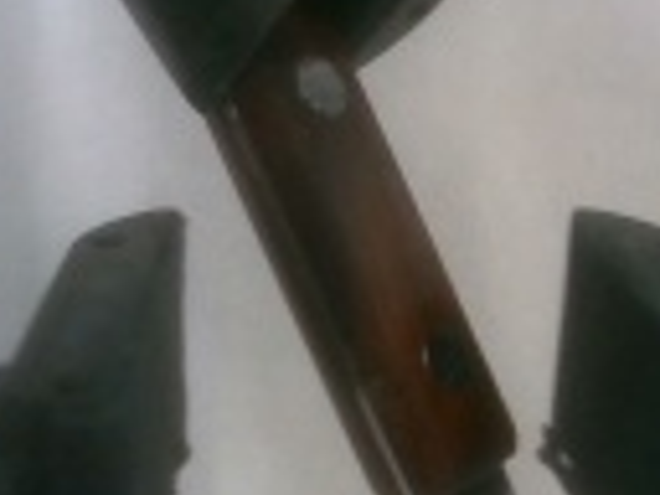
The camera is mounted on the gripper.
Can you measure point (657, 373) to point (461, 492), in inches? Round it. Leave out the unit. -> 1
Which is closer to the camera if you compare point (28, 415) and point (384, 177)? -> point (28, 415)
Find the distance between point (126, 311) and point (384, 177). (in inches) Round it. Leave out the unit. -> 1
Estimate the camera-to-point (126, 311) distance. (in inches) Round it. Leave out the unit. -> 3
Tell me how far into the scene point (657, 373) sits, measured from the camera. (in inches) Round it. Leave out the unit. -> 3
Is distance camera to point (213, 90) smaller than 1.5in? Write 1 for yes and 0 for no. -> 0
